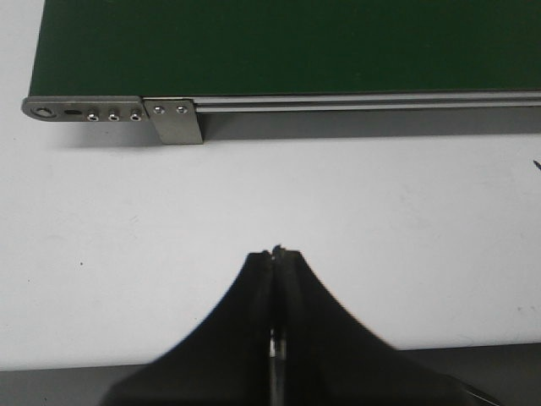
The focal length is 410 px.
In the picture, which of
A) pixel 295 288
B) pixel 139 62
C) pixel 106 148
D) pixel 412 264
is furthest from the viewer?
pixel 106 148

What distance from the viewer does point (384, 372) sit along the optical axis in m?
0.061

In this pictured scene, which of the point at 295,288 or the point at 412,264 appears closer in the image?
the point at 295,288

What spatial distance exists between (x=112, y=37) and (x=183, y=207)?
0.135 meters

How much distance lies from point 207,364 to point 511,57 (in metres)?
0.329

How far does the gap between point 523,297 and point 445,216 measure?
0.081 metres

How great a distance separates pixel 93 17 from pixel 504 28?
1.007ft

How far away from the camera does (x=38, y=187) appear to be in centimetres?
33.2

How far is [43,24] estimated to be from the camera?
303 millimetres

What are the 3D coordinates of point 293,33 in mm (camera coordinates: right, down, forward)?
(17, -112, 308)

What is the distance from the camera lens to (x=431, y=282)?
0.318 meters

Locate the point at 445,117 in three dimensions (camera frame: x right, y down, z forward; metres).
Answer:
(0.153, -0.058, 0.367)

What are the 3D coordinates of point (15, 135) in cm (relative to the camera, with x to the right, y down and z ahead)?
(-21.2, -4.0, 34.6)

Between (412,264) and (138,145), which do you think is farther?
(138,145)

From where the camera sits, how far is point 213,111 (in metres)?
0.300

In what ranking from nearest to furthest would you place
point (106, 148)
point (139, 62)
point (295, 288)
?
point (295, 288), point (139, 62), point (106, 148)

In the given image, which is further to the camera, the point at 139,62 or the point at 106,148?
the point at 106,148

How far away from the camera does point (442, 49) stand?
308 millimetres

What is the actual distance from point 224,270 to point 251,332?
245 millimetres

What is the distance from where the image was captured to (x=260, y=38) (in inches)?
12.02

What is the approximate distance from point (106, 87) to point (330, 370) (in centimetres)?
27.1

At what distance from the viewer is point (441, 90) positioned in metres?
0.295

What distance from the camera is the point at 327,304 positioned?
3.47 inches
